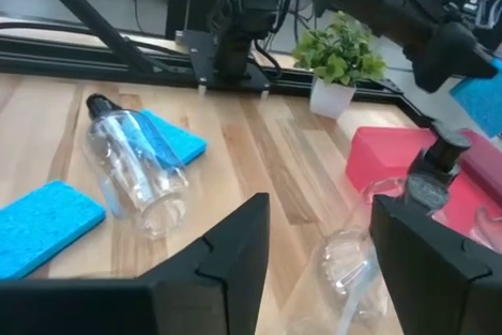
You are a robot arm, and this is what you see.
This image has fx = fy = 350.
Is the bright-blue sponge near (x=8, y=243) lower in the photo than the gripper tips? Yes.
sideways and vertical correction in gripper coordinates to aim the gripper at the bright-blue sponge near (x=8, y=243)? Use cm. Left by 22.7 centimeters, down by 10.8 centimeters.
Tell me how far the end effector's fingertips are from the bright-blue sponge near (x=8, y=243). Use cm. About 28.2 centimeters.
